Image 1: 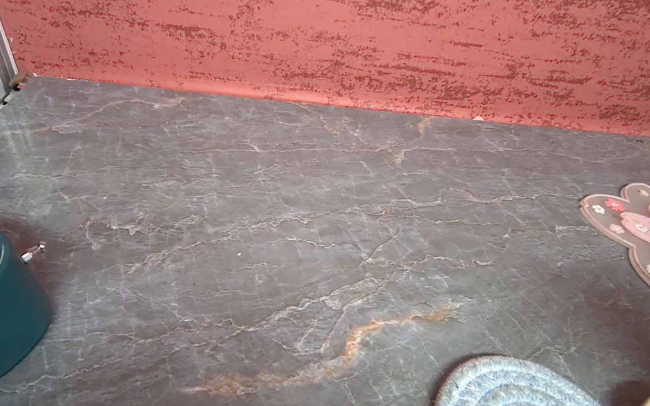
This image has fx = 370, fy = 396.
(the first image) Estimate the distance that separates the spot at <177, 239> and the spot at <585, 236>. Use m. 0.323
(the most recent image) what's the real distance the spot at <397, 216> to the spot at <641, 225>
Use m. 0.211
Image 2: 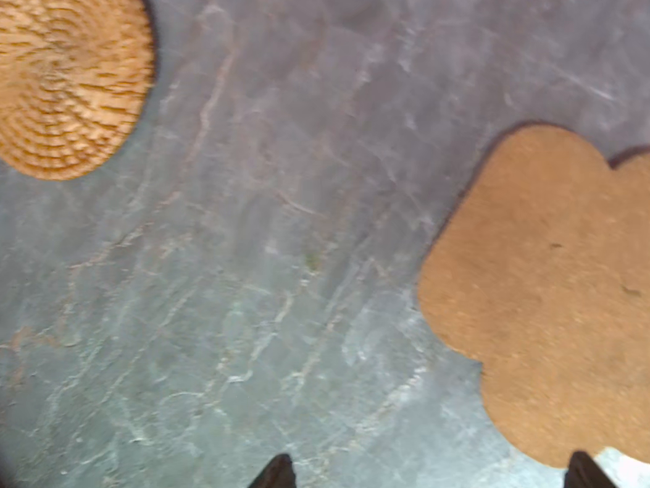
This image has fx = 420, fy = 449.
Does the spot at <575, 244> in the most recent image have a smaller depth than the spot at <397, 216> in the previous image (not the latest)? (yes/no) Yes
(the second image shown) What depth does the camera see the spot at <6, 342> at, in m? 0.258
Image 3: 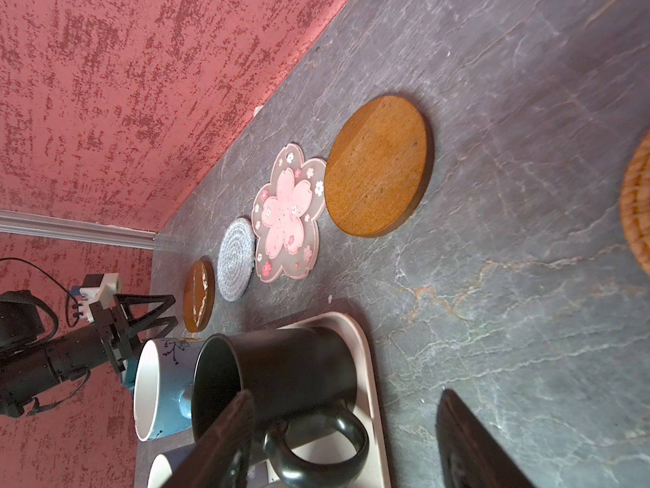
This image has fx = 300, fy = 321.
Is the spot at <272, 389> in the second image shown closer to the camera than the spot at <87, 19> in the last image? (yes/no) Yes
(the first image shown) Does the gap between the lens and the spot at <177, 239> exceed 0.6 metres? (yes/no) No
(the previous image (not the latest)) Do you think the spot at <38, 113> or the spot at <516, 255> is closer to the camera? spot at <516, 255>
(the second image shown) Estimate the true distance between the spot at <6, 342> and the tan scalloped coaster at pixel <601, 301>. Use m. 0.288
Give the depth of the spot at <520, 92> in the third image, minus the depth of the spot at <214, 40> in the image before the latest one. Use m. -0.035
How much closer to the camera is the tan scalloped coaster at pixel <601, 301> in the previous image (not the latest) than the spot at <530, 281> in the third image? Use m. 0.023
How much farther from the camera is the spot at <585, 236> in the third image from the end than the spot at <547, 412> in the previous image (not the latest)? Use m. 0.199
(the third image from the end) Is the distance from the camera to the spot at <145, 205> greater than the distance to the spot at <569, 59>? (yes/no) No
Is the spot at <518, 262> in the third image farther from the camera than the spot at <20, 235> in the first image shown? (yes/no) No
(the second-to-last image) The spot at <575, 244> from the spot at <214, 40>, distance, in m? 0.180
